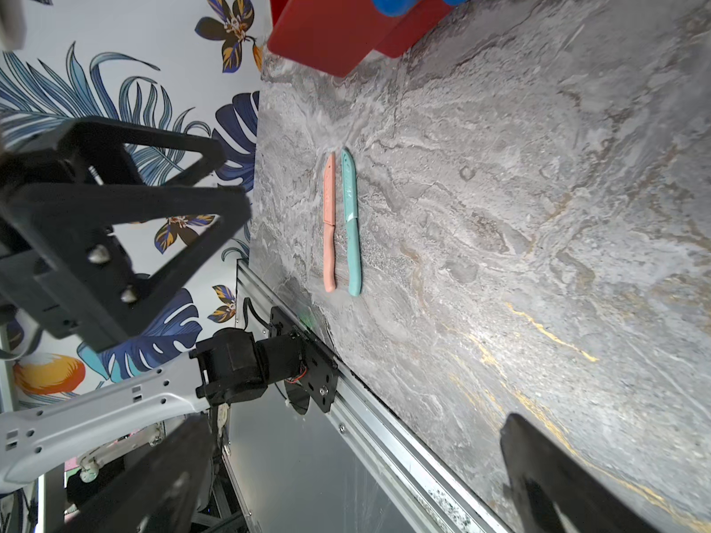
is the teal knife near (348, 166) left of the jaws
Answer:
Yes
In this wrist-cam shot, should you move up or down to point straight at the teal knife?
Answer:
up
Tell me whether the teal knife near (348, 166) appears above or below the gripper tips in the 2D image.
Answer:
Above
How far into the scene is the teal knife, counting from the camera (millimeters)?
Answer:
368
